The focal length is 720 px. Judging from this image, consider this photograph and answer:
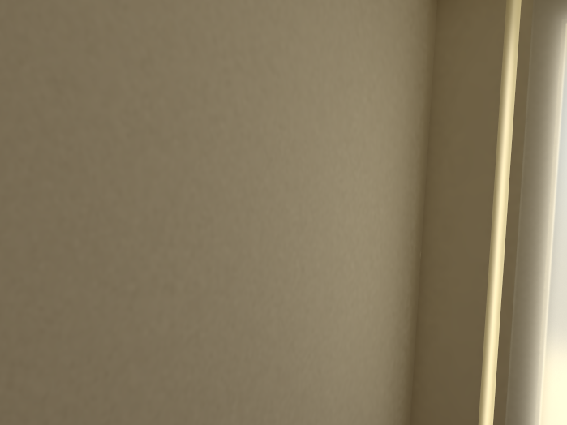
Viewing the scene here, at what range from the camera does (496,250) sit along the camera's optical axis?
3327 millimetres

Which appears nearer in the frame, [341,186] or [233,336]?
[233,336]

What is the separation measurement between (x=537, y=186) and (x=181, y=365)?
5.90 ft

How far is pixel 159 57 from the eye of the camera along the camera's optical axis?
2.09m

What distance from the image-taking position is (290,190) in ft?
8.56

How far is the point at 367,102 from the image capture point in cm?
300

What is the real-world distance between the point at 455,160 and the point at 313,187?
978 mm

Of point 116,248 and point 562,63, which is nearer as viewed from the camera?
point 116,248

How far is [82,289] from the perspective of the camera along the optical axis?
191 cm

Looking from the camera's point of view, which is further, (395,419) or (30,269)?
(395,419)

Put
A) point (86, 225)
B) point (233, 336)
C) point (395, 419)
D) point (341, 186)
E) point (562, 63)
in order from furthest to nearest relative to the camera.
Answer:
1. point (395, 419)
2. point (562, 63)
3. point (341, 186)
4. point (233, 336)
5. point (86, 225)

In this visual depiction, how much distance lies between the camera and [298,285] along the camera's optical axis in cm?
267

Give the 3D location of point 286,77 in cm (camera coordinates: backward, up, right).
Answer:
(-256, 48, 1)

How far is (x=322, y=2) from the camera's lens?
272 cm

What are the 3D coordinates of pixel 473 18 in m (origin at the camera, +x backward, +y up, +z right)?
(-3.37, 0.91, 0.89)

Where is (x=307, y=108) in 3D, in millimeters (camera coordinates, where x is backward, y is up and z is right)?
(-2666, 384, 88)

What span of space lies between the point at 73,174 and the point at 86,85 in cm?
23

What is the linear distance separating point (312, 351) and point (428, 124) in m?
1.34

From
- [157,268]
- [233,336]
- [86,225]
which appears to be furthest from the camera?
[233,336]

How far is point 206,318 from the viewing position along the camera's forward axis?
7.48ft

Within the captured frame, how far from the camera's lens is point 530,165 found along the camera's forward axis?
10.3ft

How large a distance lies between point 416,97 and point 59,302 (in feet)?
6.77

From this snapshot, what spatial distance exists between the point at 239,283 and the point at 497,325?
1559 mm
